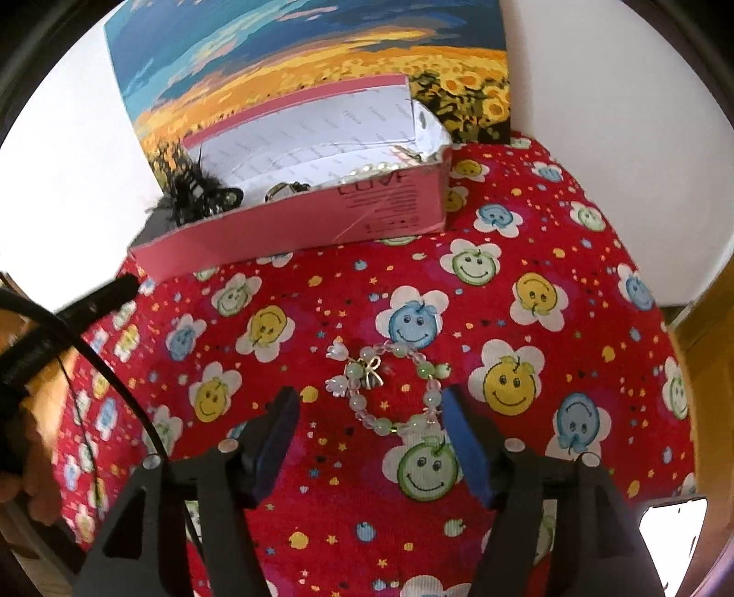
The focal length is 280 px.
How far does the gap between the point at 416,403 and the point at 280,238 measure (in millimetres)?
138

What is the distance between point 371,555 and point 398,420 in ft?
0.210

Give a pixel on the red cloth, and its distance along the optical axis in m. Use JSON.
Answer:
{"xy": [550, 367], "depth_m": 0.117}

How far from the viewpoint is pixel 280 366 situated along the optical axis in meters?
0.148

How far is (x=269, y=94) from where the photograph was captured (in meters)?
0.230

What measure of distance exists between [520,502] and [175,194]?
0.299m

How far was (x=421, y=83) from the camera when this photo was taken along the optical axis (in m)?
0.214

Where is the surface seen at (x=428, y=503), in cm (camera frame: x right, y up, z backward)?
(2.5, -7.7, -9.7)

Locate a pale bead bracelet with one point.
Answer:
(390, 391)

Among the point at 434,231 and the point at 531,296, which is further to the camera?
the point at 434,231

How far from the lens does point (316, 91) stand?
0.211 m

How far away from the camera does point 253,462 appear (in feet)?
0.221

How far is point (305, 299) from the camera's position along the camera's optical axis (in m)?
0.170

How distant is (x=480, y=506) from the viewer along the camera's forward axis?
0.091 m

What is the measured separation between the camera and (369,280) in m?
0.167

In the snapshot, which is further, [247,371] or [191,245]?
[191,245]

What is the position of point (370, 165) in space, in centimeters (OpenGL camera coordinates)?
(0.2, 13.6, -22.4)

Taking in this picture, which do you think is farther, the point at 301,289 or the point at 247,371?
the point at 301,289

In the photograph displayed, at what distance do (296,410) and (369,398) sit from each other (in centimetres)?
3.7
